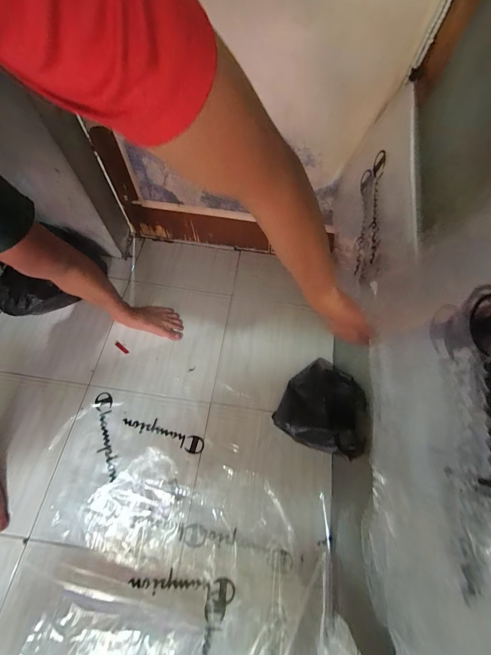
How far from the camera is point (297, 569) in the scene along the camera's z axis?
770 mm

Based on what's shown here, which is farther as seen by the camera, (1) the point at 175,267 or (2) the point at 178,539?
(1) the point at 175,267

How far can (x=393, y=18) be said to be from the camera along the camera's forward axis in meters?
0.469

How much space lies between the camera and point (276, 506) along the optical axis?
2.705 ft

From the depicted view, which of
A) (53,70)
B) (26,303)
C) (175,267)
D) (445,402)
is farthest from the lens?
(175,267)

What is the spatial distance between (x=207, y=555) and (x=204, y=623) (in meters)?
0.121

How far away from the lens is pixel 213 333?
1.020 meters

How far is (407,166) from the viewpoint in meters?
0.616

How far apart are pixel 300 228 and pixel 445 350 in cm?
21.7

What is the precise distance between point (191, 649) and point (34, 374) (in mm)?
828

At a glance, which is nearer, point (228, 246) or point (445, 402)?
point (445, 402)

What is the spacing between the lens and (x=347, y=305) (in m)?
0.455

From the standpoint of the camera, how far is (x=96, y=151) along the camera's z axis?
823 millimetres

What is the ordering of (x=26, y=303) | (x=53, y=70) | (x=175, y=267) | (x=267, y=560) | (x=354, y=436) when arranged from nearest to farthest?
(x=53, y=70) → (x=354, y=436) → (x=267, y=560) → (x=26, y=303) → (x=175, y=267)

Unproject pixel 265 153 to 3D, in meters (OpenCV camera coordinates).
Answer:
(0.016, -0.143, 0.222)

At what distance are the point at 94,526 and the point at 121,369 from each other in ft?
1.350

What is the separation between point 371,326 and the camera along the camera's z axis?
1.552 ft

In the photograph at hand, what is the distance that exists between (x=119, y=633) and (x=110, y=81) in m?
1.017

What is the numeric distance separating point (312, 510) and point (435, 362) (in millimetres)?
641

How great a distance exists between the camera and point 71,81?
0.132 metres

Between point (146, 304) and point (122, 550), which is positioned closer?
point (122, 550)

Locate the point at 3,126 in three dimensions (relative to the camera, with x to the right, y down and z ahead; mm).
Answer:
(-555, -468, 638)

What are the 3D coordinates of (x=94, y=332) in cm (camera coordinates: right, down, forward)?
(-51.8, 0.5, 100.8)
